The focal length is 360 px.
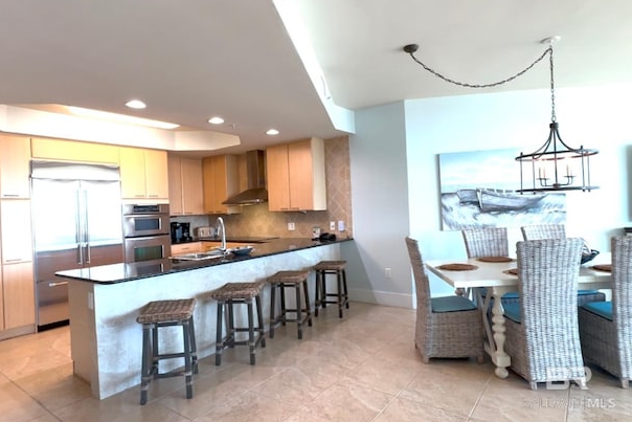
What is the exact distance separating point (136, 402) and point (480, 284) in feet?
8.44

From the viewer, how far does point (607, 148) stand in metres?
4.12

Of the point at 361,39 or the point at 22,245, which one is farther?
the point at 22,245

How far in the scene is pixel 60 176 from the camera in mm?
4294

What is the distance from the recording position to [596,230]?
13.7ft

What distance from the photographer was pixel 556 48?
316cm

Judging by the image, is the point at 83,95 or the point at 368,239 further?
the point at 368,239

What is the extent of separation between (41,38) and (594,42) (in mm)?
4084

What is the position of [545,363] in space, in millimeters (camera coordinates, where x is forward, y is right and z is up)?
(2413, 1554, -1034)

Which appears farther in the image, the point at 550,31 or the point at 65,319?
the point at 65,319

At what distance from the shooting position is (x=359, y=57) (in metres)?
3.19

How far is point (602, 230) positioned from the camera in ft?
13.6

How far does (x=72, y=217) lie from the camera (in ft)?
14.3

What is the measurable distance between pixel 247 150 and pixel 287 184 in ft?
3.61

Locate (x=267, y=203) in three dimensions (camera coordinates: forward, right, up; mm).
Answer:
(6051, -825, 124)

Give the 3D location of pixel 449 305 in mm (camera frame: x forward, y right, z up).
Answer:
(3008, 1124, -794)

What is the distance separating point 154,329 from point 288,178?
3.14 meters

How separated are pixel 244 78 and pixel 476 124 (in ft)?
9.97

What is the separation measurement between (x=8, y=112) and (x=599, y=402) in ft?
18.9

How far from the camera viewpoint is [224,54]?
2.30m

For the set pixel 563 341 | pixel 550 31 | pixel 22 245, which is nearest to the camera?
pixel 563 341

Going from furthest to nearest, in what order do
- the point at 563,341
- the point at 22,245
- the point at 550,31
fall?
the point at 22,245 → the point at 550,31 → the point at 563,341

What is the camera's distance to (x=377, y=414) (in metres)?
2.24
